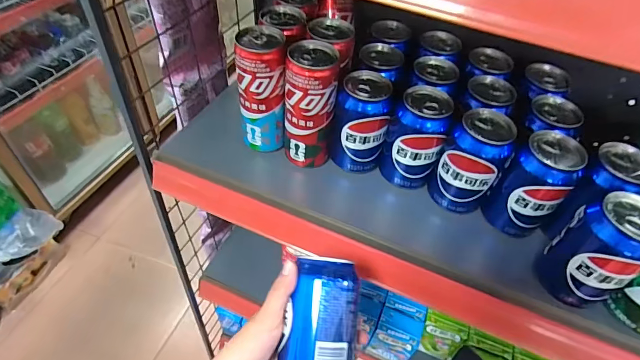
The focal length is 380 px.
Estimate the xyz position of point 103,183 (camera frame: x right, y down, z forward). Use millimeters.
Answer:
(-954, 15, 1681)

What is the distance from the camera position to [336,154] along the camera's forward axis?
18.72 inches

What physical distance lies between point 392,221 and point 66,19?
1.582 meters

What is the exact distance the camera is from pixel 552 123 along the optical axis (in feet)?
1.315

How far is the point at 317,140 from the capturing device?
45.0 centimetres

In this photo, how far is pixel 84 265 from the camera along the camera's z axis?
4.974 feet

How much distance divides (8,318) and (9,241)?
28.3 centimetres

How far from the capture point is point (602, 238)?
0.323m

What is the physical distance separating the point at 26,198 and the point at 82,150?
42.0 centimetres

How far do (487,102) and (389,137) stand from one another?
0.112m

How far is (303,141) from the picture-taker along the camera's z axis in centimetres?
44.8

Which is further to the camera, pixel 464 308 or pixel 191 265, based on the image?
pixel 191 265

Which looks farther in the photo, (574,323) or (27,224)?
(27,224)

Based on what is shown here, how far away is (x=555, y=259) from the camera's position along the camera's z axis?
38.2cm

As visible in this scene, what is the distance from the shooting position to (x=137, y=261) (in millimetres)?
1574

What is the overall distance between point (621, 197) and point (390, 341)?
1.268ft

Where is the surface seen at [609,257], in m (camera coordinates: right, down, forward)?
(0.250, 0.067, 0.330)

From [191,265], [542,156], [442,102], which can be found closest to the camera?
[542,156]

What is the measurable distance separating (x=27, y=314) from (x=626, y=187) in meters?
1.718

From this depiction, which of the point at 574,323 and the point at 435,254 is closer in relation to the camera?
the point at 574,323

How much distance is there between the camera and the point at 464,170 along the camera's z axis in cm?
40.1

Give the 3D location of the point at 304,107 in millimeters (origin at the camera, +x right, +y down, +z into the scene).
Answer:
(-17, -78, 409)

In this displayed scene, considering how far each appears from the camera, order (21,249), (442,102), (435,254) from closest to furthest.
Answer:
(442,102), (435,254), (21,249)
